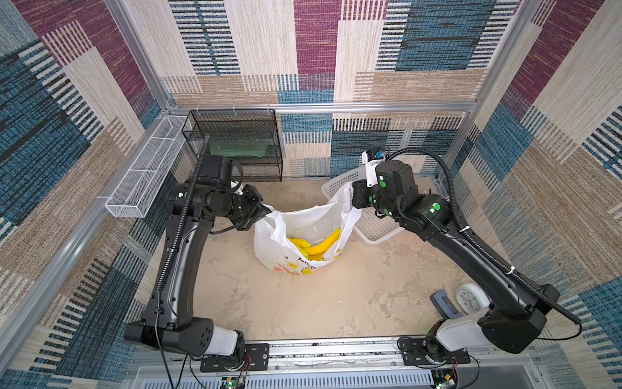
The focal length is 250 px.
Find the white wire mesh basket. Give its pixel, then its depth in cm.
(132, 197), 71.3 cm
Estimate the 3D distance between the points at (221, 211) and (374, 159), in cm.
35.9
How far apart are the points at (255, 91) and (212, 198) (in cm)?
62.7
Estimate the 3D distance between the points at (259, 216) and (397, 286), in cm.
58.2
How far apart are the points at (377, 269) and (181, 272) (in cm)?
72.5
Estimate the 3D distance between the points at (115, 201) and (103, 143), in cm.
16.3
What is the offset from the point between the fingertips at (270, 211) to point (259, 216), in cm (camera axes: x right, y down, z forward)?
-1.5, 1.1, -6.2
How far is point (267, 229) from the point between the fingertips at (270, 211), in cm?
7.4
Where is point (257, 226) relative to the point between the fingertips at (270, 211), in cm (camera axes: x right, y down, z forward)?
-4.7, 4.6, 4.8
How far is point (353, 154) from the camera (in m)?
1.177
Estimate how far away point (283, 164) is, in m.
1.186
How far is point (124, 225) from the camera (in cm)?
74.2
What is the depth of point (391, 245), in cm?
99.5
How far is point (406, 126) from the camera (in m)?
1.068
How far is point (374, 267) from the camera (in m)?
0.936
